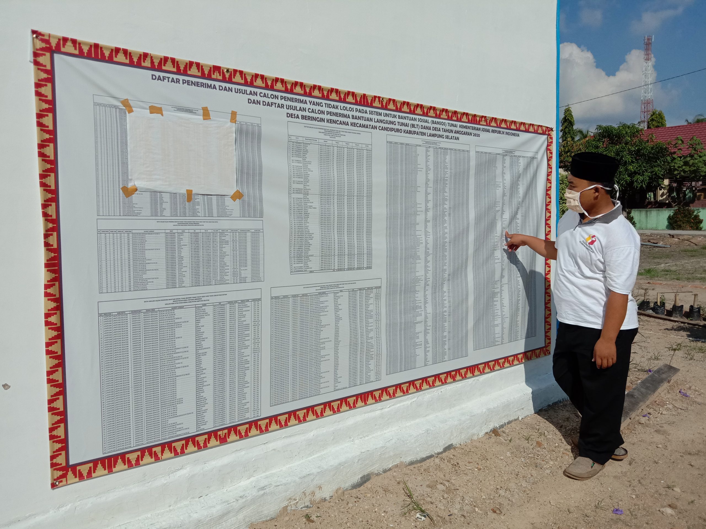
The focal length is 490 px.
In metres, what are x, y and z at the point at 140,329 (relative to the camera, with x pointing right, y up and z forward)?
(-0.93, -0.29, 2.16)

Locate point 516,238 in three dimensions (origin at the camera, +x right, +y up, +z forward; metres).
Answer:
(1.17, 0.19, 3.51)

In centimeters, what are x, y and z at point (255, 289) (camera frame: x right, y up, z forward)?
(-49, -13, 246)

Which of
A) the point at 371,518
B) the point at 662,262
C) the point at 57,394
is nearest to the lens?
the point at 57,394

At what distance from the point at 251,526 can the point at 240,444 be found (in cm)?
40

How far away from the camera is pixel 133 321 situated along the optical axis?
7.03 ft

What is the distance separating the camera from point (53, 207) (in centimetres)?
194

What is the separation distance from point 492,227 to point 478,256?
0.82 feet

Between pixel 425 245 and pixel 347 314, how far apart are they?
72cm

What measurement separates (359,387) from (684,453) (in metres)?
2.31

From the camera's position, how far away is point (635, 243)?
2854 millimetres

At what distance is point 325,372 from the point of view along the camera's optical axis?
2750mm

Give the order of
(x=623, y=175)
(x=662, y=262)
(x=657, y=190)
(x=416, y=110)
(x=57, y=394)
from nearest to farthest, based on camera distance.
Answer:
1. (x=57, y=394)
2. (x=416, y=110)
3. (x=662, y=262)
4. (x=623, y=175)
5. (x=657, y=190)

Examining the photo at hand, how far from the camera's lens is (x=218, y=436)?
2.40 meters

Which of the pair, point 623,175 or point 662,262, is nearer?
point 662,262

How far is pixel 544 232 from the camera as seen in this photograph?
391cm

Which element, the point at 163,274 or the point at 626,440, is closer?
the point at 163,274

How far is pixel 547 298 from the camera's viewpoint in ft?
13.1

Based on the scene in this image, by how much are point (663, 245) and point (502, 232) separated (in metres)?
17.1

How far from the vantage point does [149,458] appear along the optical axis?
7.29 feet

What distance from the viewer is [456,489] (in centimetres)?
287

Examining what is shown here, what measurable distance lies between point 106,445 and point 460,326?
7.29 ft

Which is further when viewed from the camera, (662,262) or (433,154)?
(662,262)
